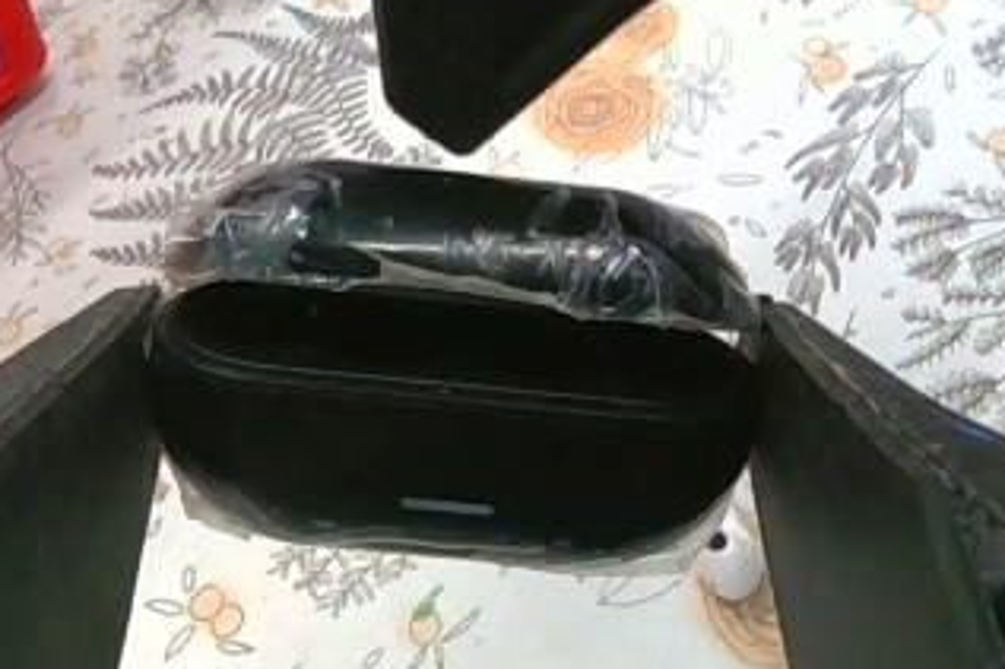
- Ignore everything else; how wide is the black charging case at (505, 432) (cm)? Format: JSON
- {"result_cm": 2.7}
- How long is it, the black charging case at (505, 432) (cm)? Format: JSON
- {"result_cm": 6.3}
